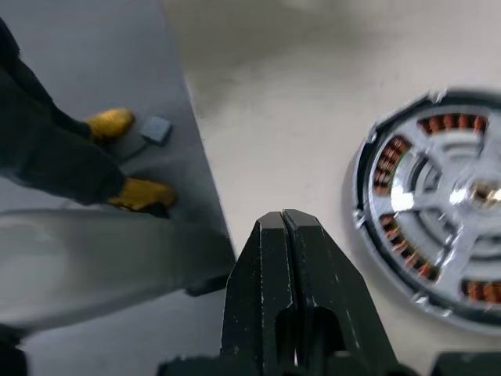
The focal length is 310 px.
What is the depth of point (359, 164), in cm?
13.7
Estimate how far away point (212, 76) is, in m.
0.171
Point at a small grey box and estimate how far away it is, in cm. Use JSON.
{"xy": [155, 131], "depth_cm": 94.8}
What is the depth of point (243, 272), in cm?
7.0
